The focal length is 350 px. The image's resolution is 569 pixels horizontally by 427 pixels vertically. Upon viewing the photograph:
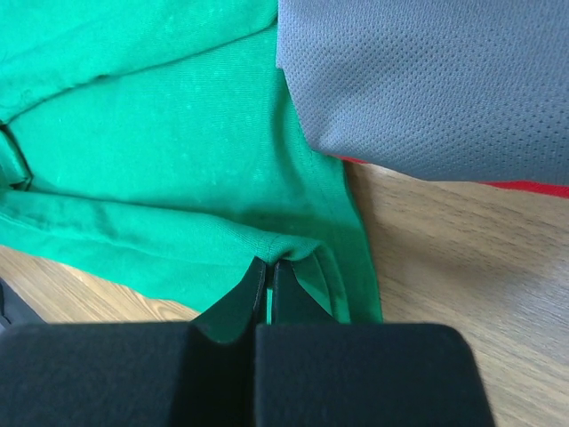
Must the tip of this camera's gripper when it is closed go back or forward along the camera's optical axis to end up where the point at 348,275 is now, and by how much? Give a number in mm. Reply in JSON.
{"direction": "forward", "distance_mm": 29}

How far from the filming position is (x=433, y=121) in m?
0.085

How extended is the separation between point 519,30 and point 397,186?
8.6 cm

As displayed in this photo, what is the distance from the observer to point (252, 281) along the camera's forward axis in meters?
0.111

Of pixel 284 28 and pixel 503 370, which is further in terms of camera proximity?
pixel 503 370

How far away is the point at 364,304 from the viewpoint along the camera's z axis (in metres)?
0.177

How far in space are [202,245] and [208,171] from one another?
4.6cm

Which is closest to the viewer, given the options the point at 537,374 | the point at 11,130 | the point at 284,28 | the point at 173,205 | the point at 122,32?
the point at 284,28

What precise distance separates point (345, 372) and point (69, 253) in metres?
0.372

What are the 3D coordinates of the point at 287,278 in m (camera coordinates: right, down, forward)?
(0.000, 0.020, 0.113)

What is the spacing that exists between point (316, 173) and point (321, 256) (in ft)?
0.129

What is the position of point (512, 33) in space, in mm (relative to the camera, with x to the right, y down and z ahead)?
(46, -37, 70)

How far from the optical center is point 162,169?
0.237m

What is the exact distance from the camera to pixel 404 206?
153 mm

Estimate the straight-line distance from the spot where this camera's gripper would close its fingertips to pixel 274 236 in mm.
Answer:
16

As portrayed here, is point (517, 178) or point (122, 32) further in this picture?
point (122, 32)

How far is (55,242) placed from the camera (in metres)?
0.345

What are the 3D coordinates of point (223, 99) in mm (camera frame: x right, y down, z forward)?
(-34, -63, 188)

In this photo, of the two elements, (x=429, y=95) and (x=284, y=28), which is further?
(x=284, y=28)

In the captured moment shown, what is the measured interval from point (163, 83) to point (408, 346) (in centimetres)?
21.7

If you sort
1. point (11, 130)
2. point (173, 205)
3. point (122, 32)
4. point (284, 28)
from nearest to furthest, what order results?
point (284, 28)
point (122, 32)
point (173, 205)
point (11, 130)

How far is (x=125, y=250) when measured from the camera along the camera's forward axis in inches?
11.39

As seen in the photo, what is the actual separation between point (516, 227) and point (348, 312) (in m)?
0.083

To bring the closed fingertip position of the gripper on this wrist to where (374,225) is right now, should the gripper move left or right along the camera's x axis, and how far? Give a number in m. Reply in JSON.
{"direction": "right", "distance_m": 0.047}

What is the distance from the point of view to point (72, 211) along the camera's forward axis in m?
0.305

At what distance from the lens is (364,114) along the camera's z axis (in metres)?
0.104

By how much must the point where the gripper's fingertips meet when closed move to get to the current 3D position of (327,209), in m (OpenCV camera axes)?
(0.026, -0.023, 0.027)
